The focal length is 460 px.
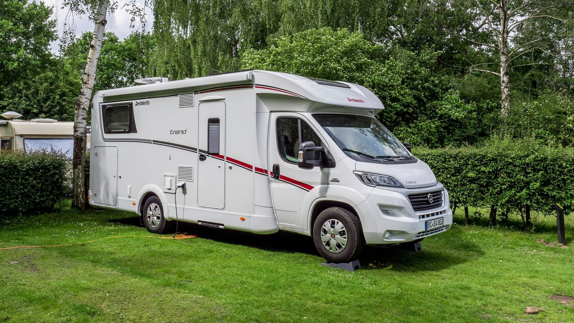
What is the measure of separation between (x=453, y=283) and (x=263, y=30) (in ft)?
63.1

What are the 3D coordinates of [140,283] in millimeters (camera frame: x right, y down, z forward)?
(-1834, 1531, 5793)

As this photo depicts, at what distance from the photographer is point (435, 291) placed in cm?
583

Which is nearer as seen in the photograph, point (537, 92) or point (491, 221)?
point (491, 221)

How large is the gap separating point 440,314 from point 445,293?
768 mm

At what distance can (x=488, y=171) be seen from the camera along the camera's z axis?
32.2ft

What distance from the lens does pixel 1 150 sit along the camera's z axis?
10.8 meters

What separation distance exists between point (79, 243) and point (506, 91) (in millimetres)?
18433

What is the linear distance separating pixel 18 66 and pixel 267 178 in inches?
1151

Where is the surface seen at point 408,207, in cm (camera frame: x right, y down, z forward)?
(168, 64, 642)

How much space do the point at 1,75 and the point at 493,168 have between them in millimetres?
31035

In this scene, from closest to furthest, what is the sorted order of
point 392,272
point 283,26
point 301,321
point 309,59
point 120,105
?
1. point 301,321
2. point 392,272
3. point 120,105
4. point 309,59
5. point 283,26

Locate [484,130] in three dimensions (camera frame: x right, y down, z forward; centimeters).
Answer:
(952, -150, 2230)

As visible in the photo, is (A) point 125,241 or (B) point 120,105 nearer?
(A) point 125,241

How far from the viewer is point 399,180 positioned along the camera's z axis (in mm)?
6520

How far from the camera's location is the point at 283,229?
7520 mm

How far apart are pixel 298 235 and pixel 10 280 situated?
5107 millimetres

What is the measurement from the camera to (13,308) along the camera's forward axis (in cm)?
485

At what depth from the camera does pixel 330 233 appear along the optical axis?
6.86 m

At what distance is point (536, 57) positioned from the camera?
78.1 feet

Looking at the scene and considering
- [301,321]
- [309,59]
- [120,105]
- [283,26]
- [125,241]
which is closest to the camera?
[301,321]

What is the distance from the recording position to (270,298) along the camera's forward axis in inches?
213
